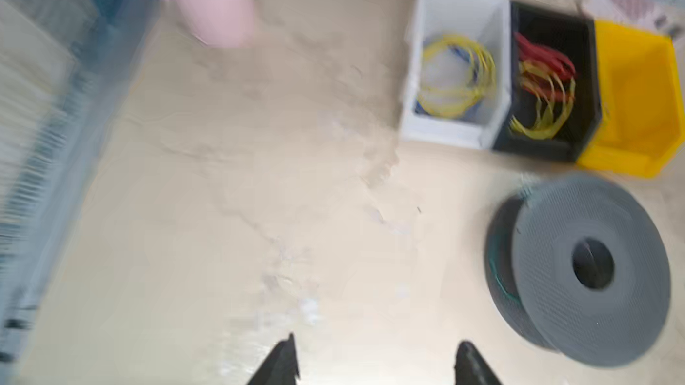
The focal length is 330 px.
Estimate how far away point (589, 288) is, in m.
0.384
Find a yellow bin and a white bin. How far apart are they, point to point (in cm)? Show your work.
Yellow bin: pixel (640, 134), depth ≈ 47.2 cm
White bin: pixel (461, 10), depth ≈ 43.3 cm
Gap in the image plane ≈ 30.8 cm
Depth gap = 47.2 - 43.3 = 3.9 cm
Distance = sqrt(gap in the image plane^2 + depth gap^2) = sqrt(30.8^2 + 3.9^2) = 31.0 cm
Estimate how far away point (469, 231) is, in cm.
42.2
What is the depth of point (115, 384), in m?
0.328
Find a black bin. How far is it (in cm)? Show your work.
Pixel: (552, 29)
Edges: (544, 158), (561, 12)
Size in the image = sqrt((561 - 544)^2 + (158 - 12)^2) = 147 px
Physical size ≈ 18.2 cm
Distance = focal length * physical size / size in the image = 330 * 18.2 / 147 = 40.9 cm
